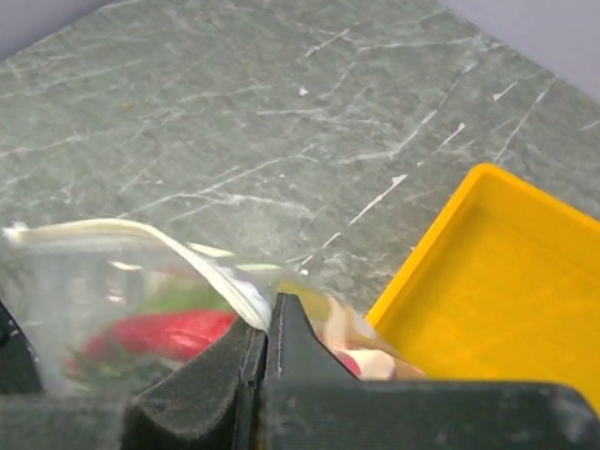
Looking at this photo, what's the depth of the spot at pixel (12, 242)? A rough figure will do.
About 61 cm
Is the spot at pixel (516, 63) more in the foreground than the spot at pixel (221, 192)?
No
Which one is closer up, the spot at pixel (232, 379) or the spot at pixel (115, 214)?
The spot at pixel (232, 379)
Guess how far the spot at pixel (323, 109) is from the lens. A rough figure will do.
About 71 cm
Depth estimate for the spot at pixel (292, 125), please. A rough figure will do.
About 70 cm
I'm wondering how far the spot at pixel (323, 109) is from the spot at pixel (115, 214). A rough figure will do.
About 29 cm
